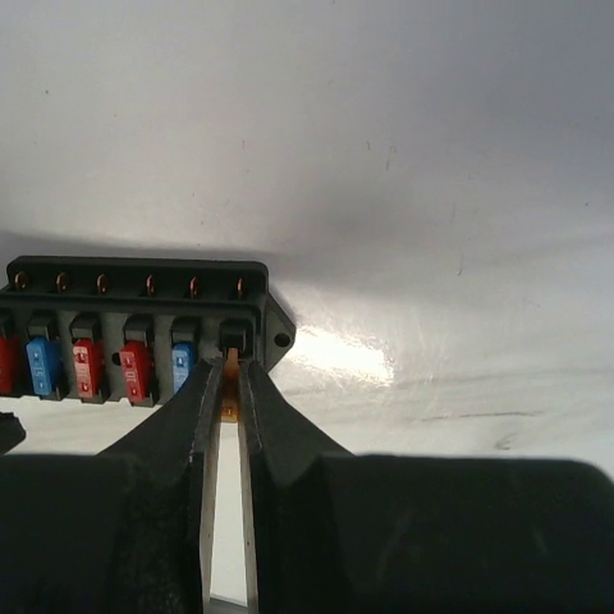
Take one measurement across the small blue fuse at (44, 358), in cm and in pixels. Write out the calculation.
Physical size ≈ 1.8 cm
Edges: (41, 338), (50, 393)
Size in pixels = √((50 − 41)² + (393 − 338)²) = 56 px
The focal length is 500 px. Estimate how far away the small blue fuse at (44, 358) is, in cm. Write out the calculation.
Distance from the camera = focal length × physical size ÷ size in pixels = 500 × 1.8 ÷ 56 = 16.1 cm
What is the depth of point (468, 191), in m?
0.16
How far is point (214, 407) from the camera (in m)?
0.11
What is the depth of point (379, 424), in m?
0.20
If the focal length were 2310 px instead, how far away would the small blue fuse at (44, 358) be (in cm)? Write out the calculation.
Distance from the camera = focal length × physical size ÷ size in pixels = 2310 × 1.8 ÷ 56 = 74.2 cm
